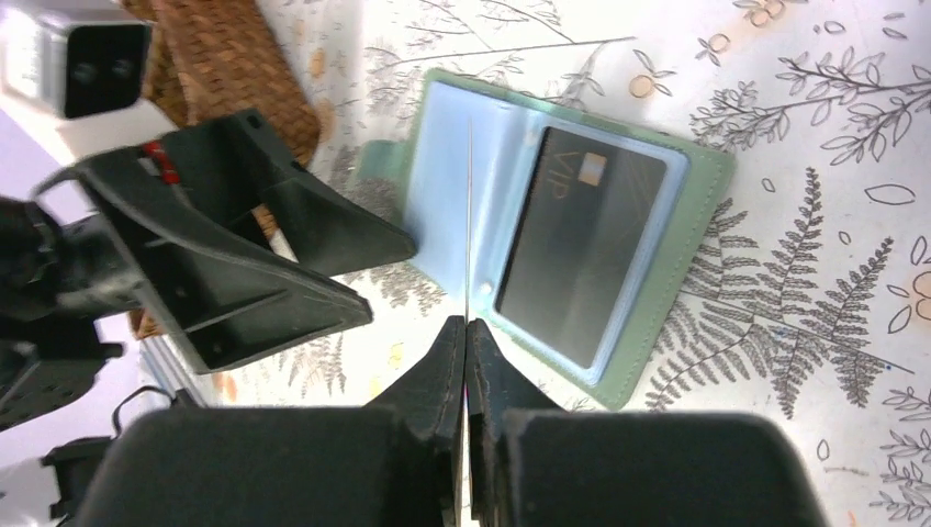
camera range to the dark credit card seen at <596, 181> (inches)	7
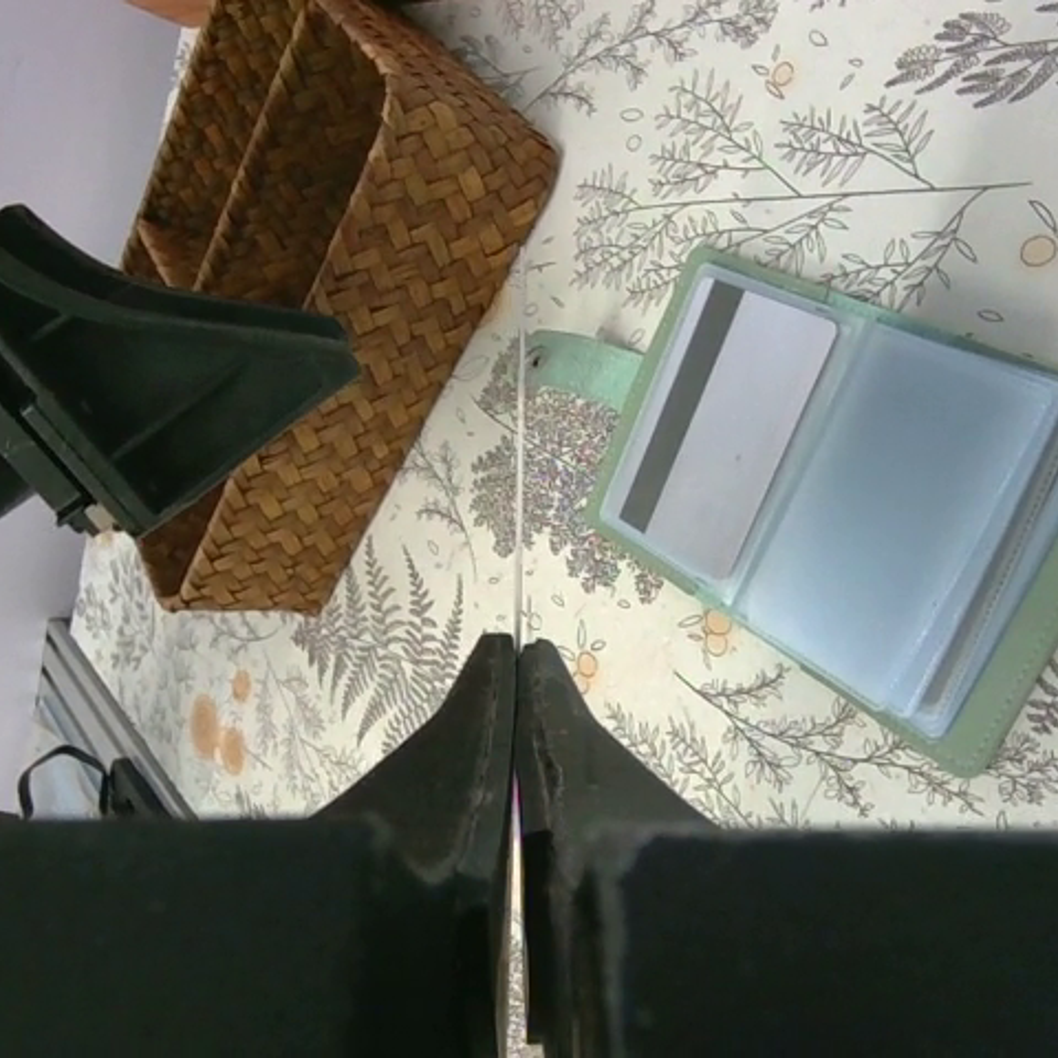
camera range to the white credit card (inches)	12
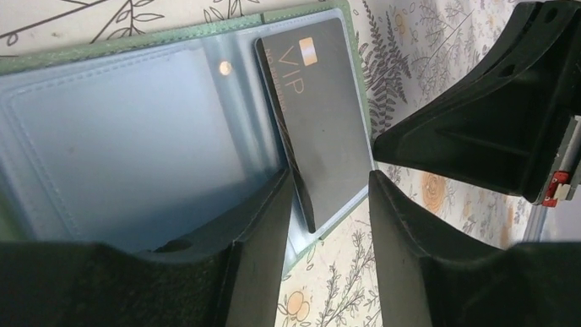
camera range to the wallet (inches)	4
